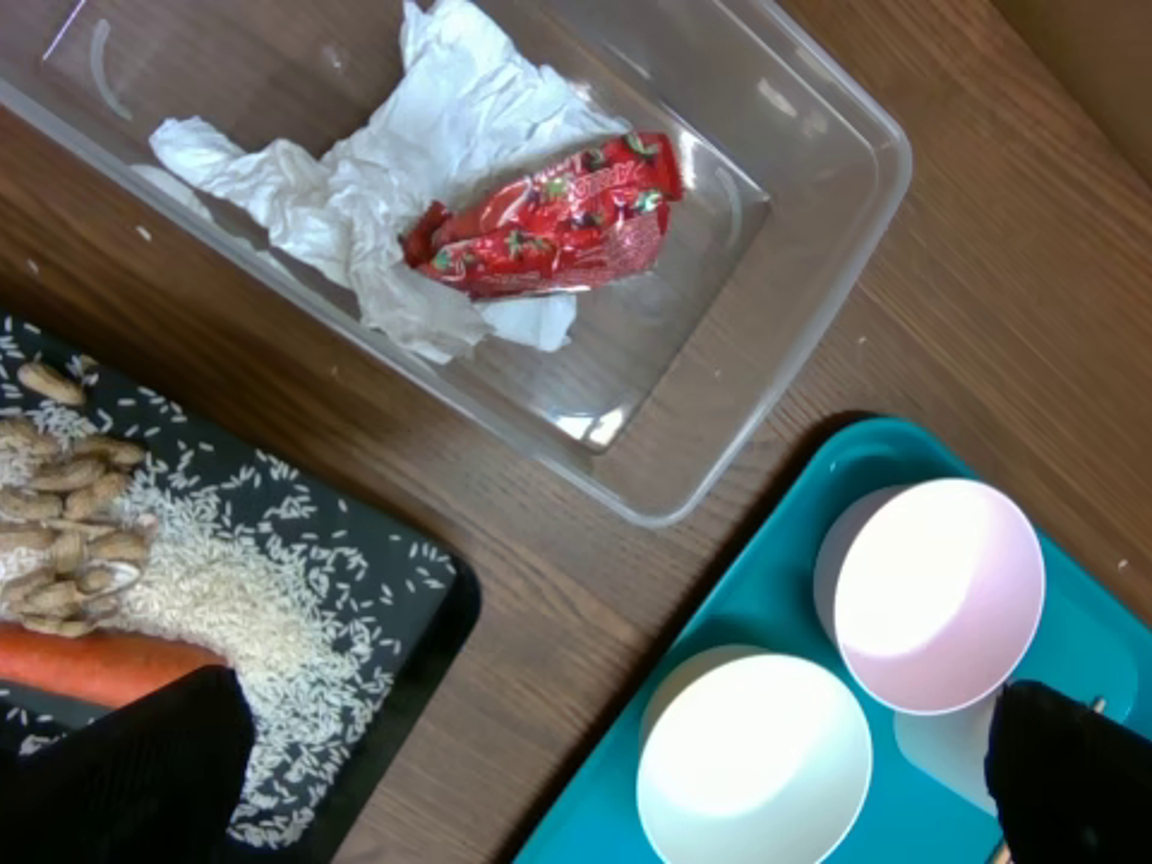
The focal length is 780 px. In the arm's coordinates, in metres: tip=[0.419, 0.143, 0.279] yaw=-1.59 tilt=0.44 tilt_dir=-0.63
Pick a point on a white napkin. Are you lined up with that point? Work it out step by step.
White napkin: pixel (483, 116)
Spot straight below the gripper: (460, 446)
Gap right in the picture ≈ 0.008 m
Gap up in the picture ≈ 0.143 m
Picture right, in the arm's axes = (cos(yaw), sin(yaw)) = (cos(-1.59), sin(-1.59)) = (-0.019, -1.000)
Picture up, in the arm's axes = (-sin(yaw), cos(yaw)) = (1.000, -0.019)
Move = gap right × picture right + gap up × picture up = 0.008 × (-0.019, -1.000) + 0.143 × (1.000, -0.019) = (0.143, -0.011) m
Goal = tip + move = (0.419, 0.143) + (0.143, -0.011) = (0.562, 0.132) m
Length of the move = √(0.143² + (-0.011)²) = 0.143 m
Lined up (within 0.02 m)? 0.143 ≥ 0.02, so no
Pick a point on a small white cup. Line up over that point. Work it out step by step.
Small white cup: pixel (754, 730)
Spot straight below the gripper: (460, 446)
Gap right in the picture ≈ 0.148 m
Gap up in the picture ≈ -0.151 m
Picture right, in the arm's axes = (cos(yaw), sin(yaw)) = (cos(-1.59), sin(-1.59)) = (-0.019, -1.000)
Picture up, in the arm's axes = (-sin(yaw), cos(yaw)) = (1.000, -0.019)
Move = gap right × picture right + gap up × picture up = 0.148 × (-0.019, -1.000) + (-0.151) × (1.000, -0.019) = (-0.154, -0.145) m
Goal = tip + move = (0.419, 0.143) + (-0.154, -0.145) = (0.265, -0.002) m
Length of the move = √((-0.154)² + (-0.145)²) = 0.212 m
Already lined up (within 0.02 m)? 0.212 ≥ 0.02, so no
